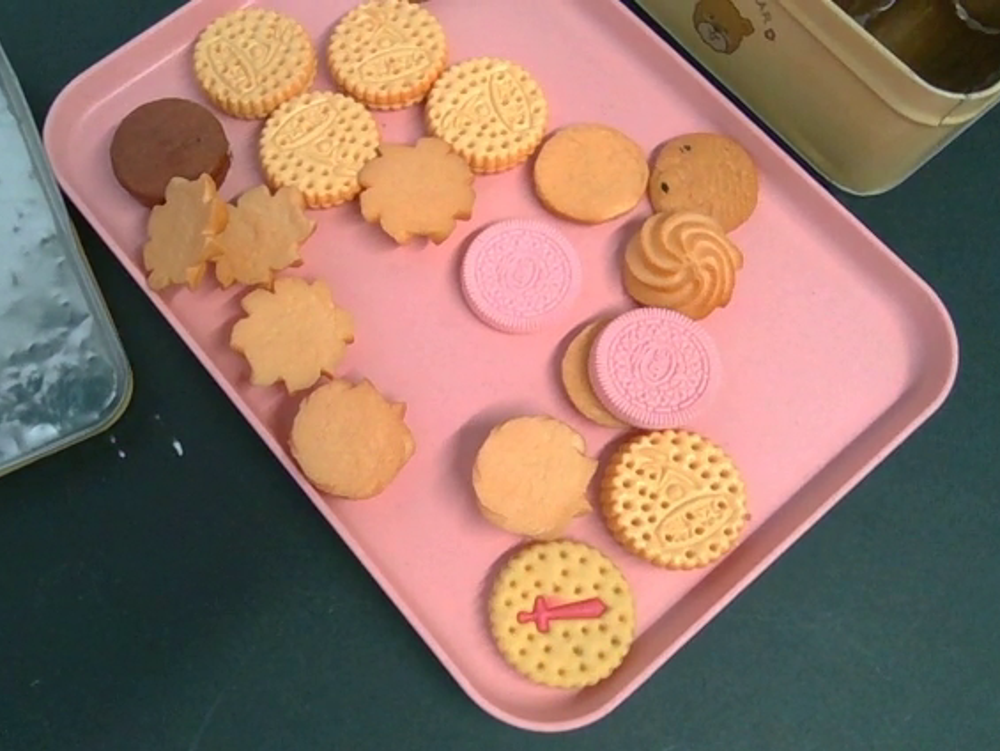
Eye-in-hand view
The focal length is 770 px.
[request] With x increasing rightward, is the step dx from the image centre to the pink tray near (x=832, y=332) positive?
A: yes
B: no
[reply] A
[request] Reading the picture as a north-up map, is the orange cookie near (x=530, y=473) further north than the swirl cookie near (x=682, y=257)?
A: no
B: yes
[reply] A
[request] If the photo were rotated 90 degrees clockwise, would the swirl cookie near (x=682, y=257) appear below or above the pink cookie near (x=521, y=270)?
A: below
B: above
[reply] A
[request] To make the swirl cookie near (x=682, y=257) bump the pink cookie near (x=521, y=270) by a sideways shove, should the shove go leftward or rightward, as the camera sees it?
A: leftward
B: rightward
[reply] A
